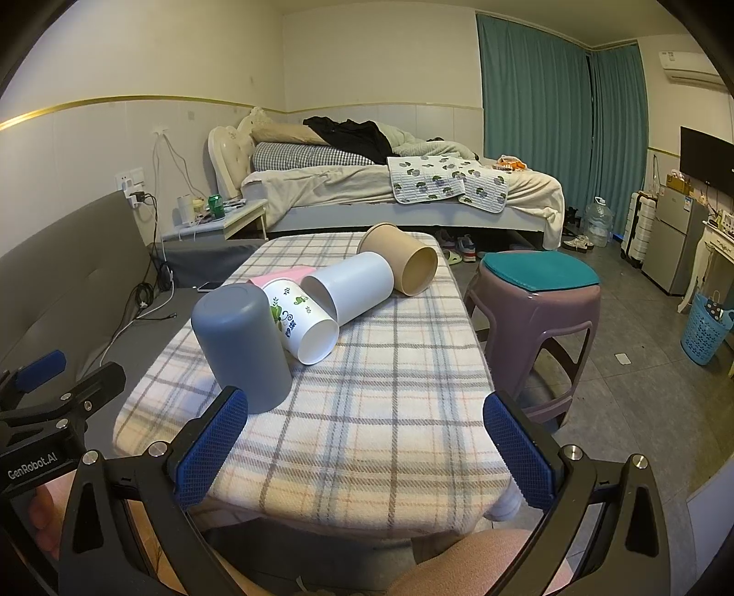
### Which is nearer in depth, the teal cushion located at 541,271 or the bed located at 386,194? Tell me briefly.
I'd say the teal cushion.

### Which is at a greater distance from the camera, the spot at 152,150 or the spot at 488,223? Tell me briefly.
The spot at 488,223.

### How much distance separates the camera from the spot at 496,379? Tell me briefly.
About 58 cm.

### Compare the depth of the spot at 375,480 and the spot at 253,170. Which is farther? Tell me briefly.
The spot at 253,170 lies farther out.

